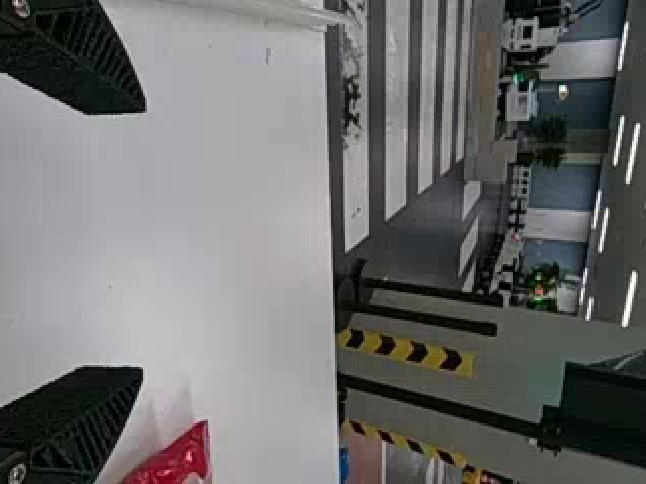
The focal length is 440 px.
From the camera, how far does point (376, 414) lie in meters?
2.78

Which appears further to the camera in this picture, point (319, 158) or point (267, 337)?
point (319, 158)

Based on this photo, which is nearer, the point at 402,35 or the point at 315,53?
the point at 315,53

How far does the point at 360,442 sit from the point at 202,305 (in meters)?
3.25

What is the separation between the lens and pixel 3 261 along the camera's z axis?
25.3cm

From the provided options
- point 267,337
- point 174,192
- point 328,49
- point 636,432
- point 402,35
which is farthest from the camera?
point 402,35

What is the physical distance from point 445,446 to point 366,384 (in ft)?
3.83

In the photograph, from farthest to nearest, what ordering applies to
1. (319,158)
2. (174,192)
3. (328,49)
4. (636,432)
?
1. (328,49)
2. (636,432)
3. (319,158)
4. (174,192)

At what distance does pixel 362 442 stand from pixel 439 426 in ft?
3.04

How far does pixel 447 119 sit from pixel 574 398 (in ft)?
12.96

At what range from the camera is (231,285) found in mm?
453

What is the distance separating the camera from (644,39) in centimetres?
935.1

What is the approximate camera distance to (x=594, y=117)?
1326.6 cm

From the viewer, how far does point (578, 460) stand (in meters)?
2.29

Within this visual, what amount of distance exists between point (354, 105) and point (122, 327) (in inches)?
95.25

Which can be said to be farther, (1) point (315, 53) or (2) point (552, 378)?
(2) point (552, 378)

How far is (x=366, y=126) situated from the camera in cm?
277.9

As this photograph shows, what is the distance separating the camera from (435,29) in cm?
401.5

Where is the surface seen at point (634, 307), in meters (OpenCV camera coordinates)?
(5.207, 1.098, 7.436)

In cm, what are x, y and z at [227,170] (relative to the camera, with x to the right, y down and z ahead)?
(-9.5, -7.1, 42.7)

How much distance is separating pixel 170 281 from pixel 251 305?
0.427 feet

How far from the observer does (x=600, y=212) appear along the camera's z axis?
12.30 metres

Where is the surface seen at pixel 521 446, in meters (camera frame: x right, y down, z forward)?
(1.081, 1.119, 2.410)
